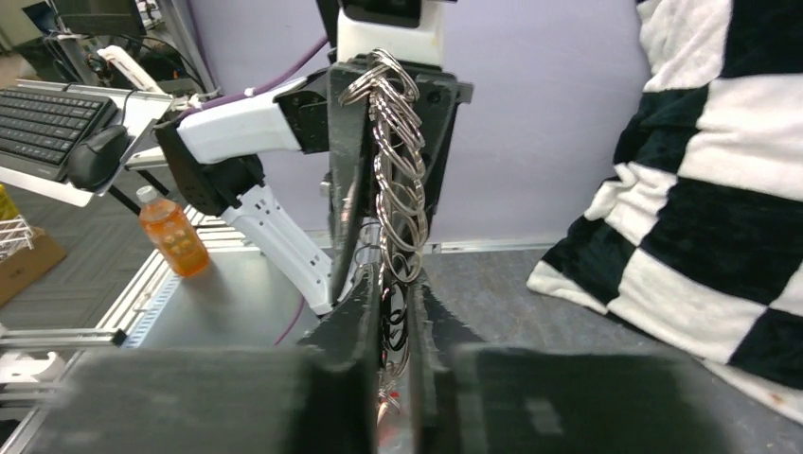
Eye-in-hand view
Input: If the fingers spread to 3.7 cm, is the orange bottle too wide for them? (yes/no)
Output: Yes.
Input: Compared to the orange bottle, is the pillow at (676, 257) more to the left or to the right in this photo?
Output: right
